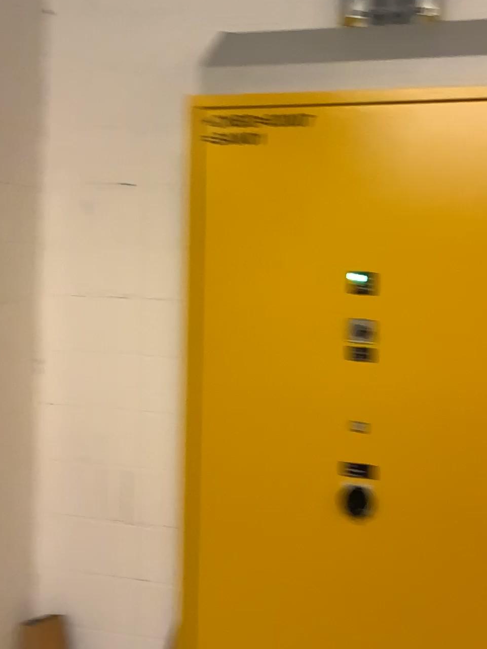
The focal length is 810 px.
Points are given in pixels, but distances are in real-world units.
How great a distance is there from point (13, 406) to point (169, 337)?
424mm

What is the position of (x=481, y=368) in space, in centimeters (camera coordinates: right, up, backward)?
(48, -9, -161)

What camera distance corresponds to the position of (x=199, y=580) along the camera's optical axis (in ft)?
6.11

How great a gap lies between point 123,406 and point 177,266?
1.35ft

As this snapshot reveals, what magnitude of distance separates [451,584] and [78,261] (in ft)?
4.09

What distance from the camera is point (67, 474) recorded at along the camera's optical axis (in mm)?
2271

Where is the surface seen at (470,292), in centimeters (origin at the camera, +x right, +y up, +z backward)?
(45, 6, -161)

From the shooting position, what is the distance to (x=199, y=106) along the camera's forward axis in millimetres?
1842

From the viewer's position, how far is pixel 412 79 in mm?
1644

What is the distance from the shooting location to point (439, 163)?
1601 mm

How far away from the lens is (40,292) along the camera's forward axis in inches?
83.8

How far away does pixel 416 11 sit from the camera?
1873mm

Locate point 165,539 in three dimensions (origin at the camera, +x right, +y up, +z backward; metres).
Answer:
(-0.21, -0.57, -2.22)

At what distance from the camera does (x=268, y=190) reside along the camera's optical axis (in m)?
1.72

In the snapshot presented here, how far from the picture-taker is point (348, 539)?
1.73 metres

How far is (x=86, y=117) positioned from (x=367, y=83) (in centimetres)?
86

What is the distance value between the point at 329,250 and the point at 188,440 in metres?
0.74

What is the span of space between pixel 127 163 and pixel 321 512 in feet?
3.44
